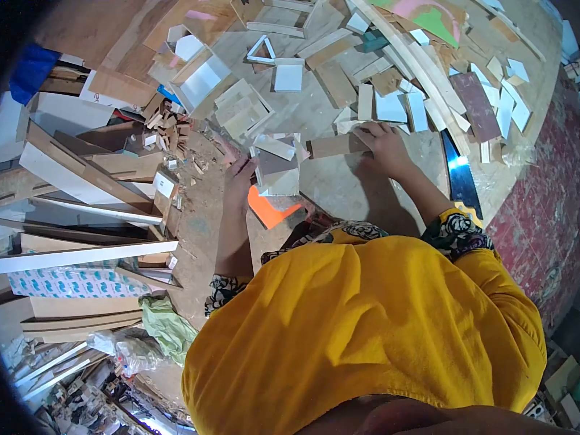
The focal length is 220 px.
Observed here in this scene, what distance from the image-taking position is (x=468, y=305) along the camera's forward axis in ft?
0.54

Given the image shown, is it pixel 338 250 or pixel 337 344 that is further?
pixel 338 250

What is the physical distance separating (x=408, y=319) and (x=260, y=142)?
422 mm

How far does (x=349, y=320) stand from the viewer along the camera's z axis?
187 millimetres

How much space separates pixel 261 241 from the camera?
135.8 cm

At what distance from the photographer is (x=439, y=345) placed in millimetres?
140

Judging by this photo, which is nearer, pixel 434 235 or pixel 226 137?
pixel 434 235

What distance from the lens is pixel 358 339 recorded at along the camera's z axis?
0.550 ft

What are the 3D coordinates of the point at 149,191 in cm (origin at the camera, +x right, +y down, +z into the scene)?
(-99.6, -18.8, 133.7)

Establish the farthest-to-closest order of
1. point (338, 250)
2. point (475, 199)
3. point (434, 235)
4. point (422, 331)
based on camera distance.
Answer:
1. point (475, 199)
2. point (434, 235)
3. point (338, 250)
4. point (422, 331)

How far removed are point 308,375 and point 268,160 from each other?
43.1 cm

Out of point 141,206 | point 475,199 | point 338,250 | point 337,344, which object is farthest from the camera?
point 141,206

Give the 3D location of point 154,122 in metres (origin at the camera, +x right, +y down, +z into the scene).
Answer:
(-0.834, -0.565, 1.073)

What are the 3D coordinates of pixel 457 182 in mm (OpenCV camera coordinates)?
(429, -97, 454)

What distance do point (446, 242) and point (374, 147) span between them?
0.23 meters

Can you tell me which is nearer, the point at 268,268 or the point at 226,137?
the point at 268,268

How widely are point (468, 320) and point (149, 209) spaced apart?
1.75 meters

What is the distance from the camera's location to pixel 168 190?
51.25 inches

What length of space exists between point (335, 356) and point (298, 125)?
474mm

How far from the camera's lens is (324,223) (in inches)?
24.44

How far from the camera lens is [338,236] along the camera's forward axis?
15.10 inches

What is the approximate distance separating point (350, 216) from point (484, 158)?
0.43 metres

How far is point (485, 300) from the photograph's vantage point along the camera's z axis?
157mm
